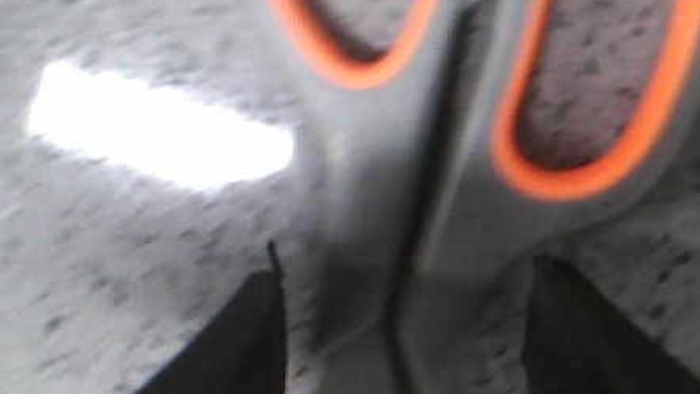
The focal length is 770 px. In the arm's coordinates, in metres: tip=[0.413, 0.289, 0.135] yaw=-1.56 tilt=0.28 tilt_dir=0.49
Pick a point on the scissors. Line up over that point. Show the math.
Scissors: pixel (434, 204)
Spot straight below the gripper: (419, 313)
Error right in the image ≈ 0.003 m
Error up in the image ≈ 0.017 m
Image right, in the arm's axes = (cos(yaw), sin(yaw)) = (cos(-1.56), sin(-1.56)) = (0.011, -1.000)
Image up, in the arm's axes = (-sin(yaw), cos(yaw)) = (1.000, 0.011)
Move = error right × image right + error up × image up = 0.003 × (0.011, -1.000) + 0.017 × (1.000, 0.011) = (0.017, -0.003) m
Goal = tip + move = (0.413, 0.289) + (0.017, -0.003) = (0.430, 0.286) m
Length of the move = √(0.017² + (-0.003)²) = 0.017 m
Lined up before the move (within 0.02 m)? 0.017 < 0.02, so yes
